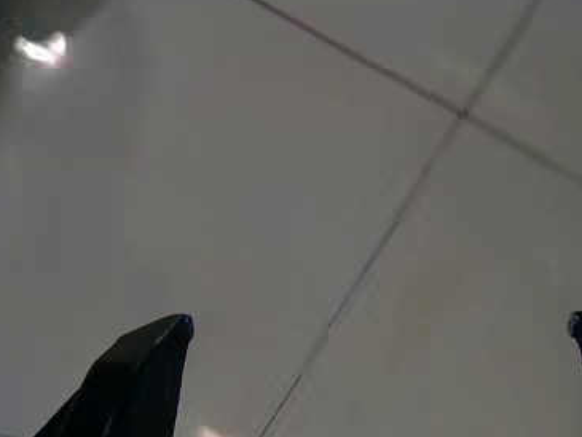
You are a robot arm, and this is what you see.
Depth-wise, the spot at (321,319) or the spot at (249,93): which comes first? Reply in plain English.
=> The spot at (249,93) is closest.
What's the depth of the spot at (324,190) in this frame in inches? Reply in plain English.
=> Depth: 24.6in.
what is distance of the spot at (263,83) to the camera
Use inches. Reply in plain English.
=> Maybe 22.5in.
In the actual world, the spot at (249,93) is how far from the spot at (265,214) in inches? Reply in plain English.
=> 4.6in
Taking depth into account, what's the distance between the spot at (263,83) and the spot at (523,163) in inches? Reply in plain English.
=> It's about 11.7in.
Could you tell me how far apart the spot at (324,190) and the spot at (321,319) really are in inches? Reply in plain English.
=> Somewhere around 6.1in.
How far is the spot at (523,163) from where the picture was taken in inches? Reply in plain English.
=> Maybe 26.7in.
